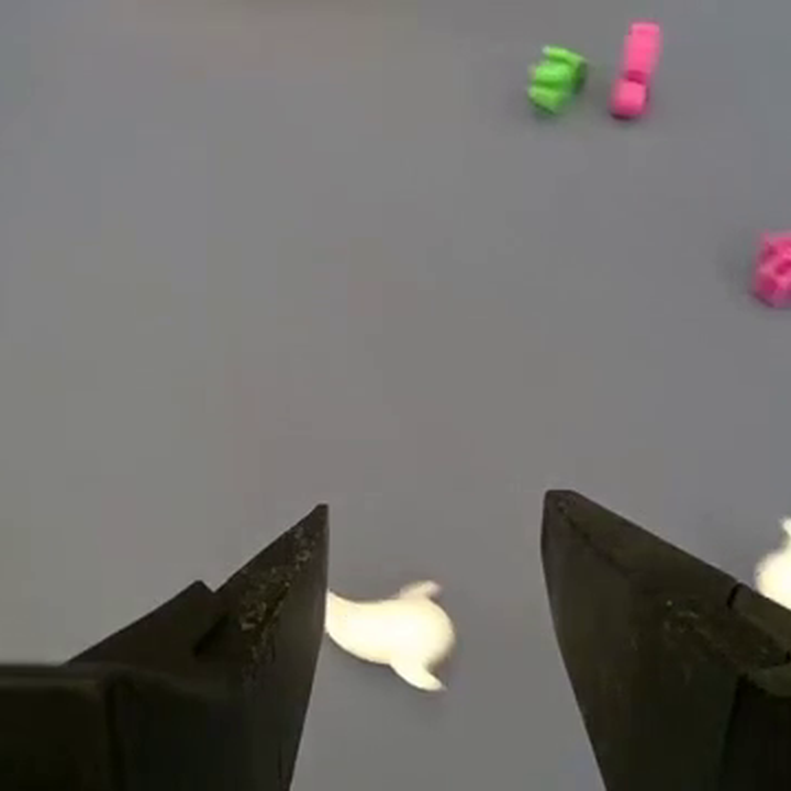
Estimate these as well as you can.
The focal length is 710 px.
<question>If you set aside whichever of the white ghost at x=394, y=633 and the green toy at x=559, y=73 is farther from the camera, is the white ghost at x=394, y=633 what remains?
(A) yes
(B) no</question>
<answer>(A) yes</answer>
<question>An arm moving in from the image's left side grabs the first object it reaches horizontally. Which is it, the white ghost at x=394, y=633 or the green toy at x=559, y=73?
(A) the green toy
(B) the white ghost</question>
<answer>(B) the white ghost</answer>
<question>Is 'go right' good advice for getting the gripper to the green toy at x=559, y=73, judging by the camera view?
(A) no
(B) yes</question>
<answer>(B) yes</answer>
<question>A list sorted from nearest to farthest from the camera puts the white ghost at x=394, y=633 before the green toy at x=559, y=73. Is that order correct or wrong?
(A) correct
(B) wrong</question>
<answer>(A) correct</answer>
